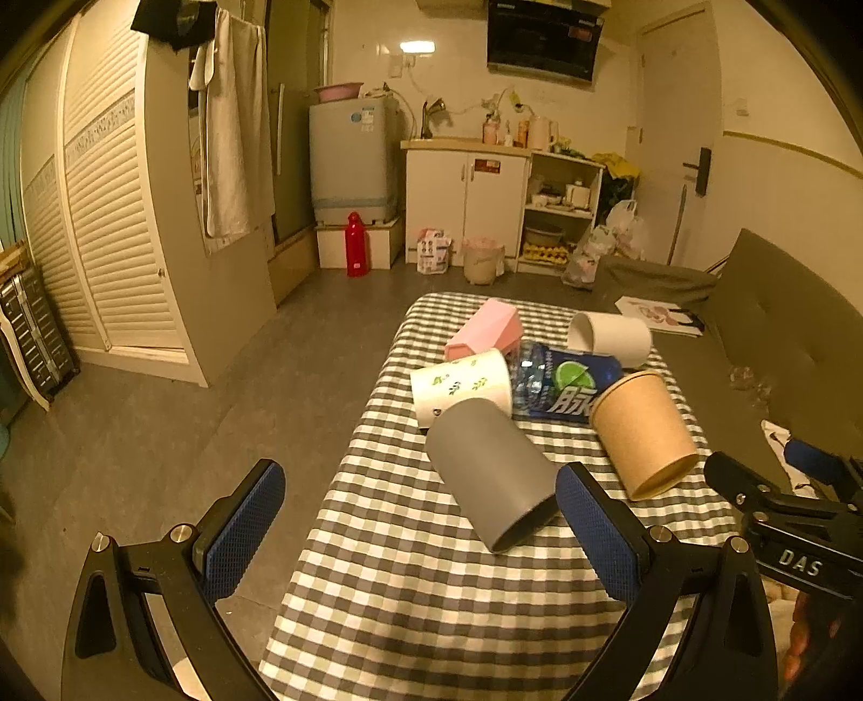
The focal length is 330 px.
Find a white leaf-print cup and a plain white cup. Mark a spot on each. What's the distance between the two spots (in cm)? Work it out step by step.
White leaf-print cup: pixel (461, 385), depth ~ 27.4 cm
Plain white cup: pixel (610, 337), depth ~ 34.5 cm
Difference across the image ~ 19.7 cm
Depth difference = 34.5 - 27.4 = 7.1 cm
Total distance = sqrt(difference across the image**2 + depth difference**2) = sqrt(19.7**2 + 7.1**2) = 20.9 cm
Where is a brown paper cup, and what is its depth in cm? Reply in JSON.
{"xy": [642, 432], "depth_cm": 22.0}
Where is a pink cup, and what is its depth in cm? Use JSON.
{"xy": [486, 329], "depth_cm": 35.4}
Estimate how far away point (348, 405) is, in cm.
105.7
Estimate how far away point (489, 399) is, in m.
0.267
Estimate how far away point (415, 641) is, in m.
0.157
